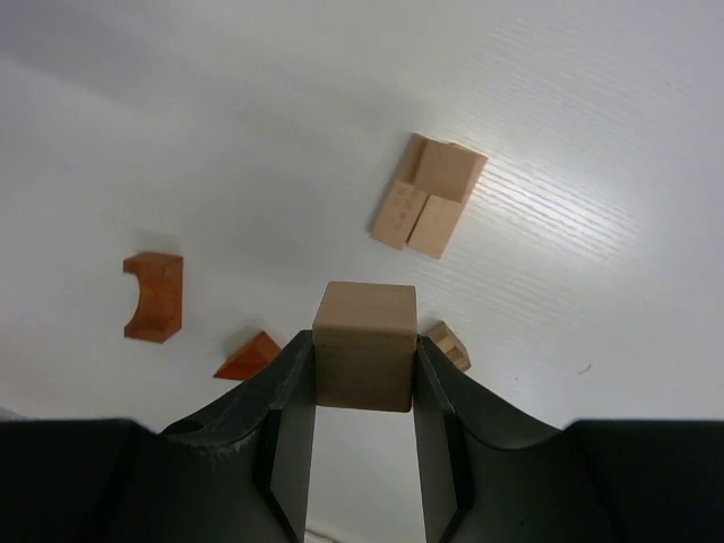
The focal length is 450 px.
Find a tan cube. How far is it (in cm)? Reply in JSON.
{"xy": [365, 322], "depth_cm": 12.9}
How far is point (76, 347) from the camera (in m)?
0.36
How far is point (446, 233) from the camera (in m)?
0.30
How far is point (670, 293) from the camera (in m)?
0.32
